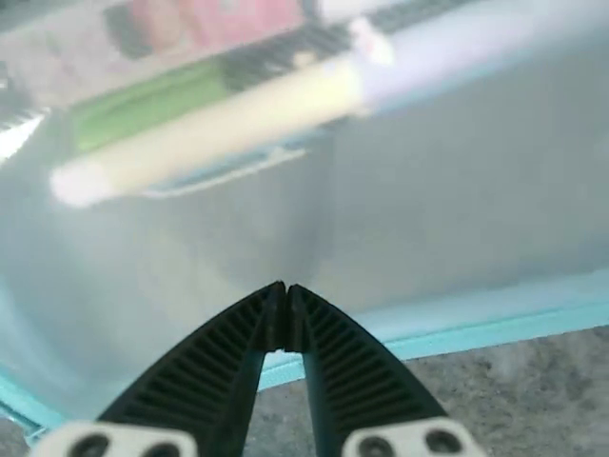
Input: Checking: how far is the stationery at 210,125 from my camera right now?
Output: roughly 11.7 cm
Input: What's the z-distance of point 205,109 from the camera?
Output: roughly 11.5 cm
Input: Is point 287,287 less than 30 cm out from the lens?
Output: yes
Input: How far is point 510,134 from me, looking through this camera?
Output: roughly 11.6 cm
